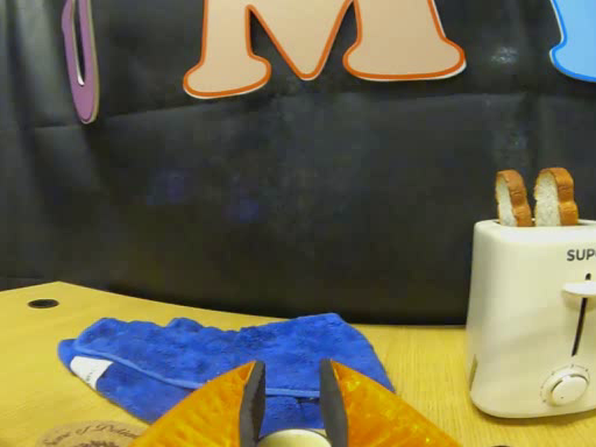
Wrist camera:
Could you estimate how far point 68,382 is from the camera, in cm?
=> around 29.5 centimetres
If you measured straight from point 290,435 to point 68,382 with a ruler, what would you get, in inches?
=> around 12.5 inches
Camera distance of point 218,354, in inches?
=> around 12.8 inches
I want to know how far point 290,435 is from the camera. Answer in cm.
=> around 10.6 centimetres
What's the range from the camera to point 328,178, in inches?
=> around 18.7 inches
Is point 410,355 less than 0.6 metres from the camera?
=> yes
